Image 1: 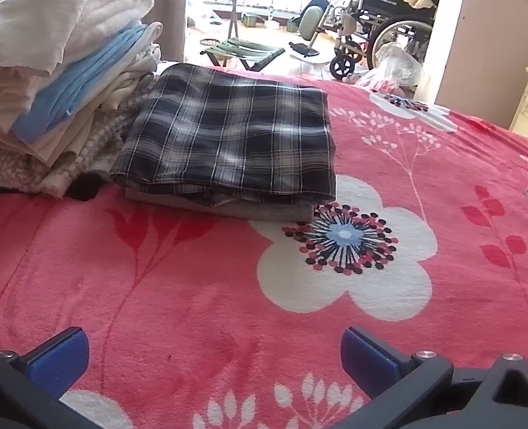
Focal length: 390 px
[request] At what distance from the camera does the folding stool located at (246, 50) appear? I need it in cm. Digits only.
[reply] 158.0
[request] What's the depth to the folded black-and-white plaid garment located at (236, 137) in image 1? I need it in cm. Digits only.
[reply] 46.7
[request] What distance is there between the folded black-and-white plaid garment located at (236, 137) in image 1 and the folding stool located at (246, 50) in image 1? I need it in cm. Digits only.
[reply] 126.6
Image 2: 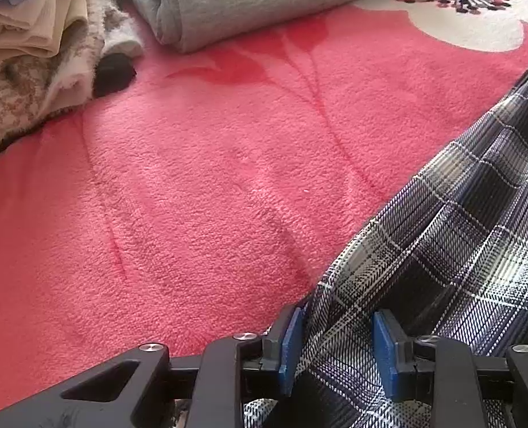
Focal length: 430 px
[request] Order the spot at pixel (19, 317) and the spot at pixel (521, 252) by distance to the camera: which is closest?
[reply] spot at pixel (521, 252)
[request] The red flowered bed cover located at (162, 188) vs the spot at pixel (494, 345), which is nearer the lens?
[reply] spot at pixel (494, 345)
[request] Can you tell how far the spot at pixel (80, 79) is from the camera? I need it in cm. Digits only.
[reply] 25.7
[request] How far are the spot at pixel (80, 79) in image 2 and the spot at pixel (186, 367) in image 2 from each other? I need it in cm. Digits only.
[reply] 23.0
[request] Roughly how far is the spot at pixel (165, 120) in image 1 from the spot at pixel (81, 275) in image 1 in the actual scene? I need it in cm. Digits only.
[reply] 21.3
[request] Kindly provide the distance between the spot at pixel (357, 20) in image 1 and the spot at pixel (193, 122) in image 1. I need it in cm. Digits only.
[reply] 186.2
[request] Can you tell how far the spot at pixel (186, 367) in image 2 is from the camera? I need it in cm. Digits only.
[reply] 9.3
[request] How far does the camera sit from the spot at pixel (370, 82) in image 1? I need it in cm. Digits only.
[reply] 182.1
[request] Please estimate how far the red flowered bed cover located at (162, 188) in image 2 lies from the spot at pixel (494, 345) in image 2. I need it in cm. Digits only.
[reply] 16.6
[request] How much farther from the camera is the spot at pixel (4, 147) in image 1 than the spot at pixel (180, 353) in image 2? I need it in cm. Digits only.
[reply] 23.4
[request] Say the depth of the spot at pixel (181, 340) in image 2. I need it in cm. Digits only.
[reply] 15.8
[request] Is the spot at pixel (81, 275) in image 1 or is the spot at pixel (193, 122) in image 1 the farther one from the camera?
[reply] spot at pixel (193, 122) in image 1
